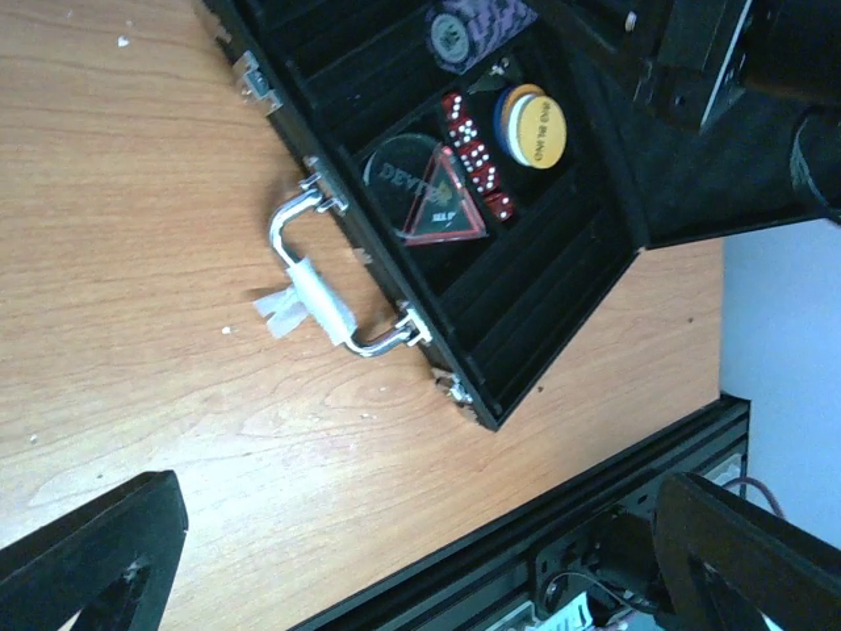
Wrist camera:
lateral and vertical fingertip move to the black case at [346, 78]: Left 1.6 inches, then up 2.9 inches
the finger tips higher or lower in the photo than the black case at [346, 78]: Lower
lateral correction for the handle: Left 0.2 inches
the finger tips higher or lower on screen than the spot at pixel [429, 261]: Lower
